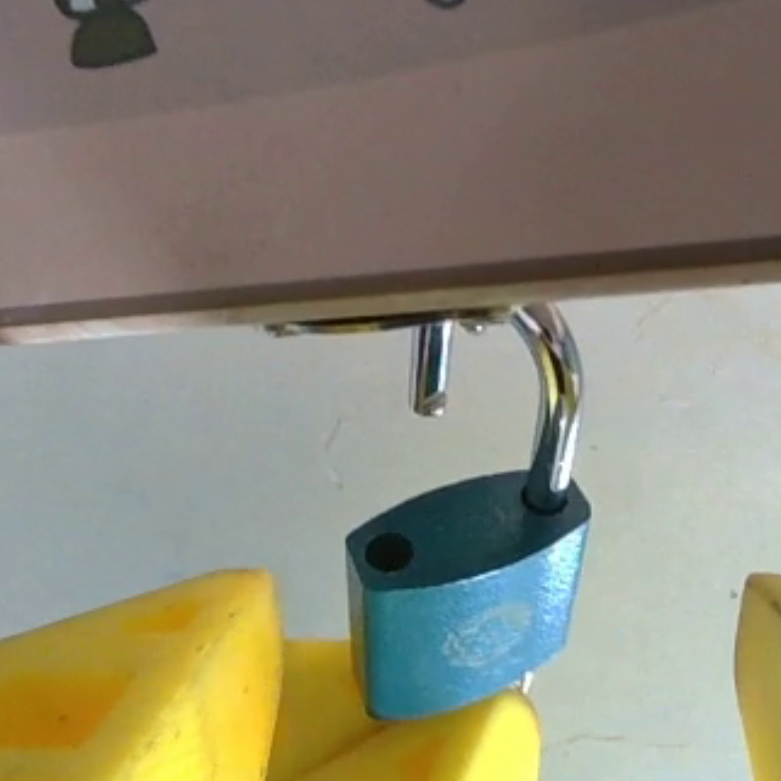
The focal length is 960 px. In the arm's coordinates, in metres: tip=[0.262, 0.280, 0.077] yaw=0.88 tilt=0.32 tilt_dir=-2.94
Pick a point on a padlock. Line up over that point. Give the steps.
Padlock: pixel (465, 570)
Where the gripper would land: (527, 579)
Offset right in the picture ≈ -0.006 m
Offset up in the picture ≈ 0.003 m
Picture right, in the arm's axes = (cos(yaw), sin(yaw)) = (cos(0.88), sin(0.88)) = (0.637, 0.771)
Picture up, in the arm's axes = (-sin(yaw), cos(yaw)) = (-0.771, 0.637)
Move = offset right × picture right + offset up × picture up = -0.006 × (0.637, 0.771) + 0.003 × (-0.771, 0.637) = (-0.006, -0.003) m
Goal = tip + move = (0.262, 0.280) + (-0.006, -0.003) = (0.256, 0.277) m
Length of the move = √((-0.006)² + (-0.003)²) = 0.007 m
Lined up to begin with (within 0.02 m)? 0.007 < 0.02, so yes
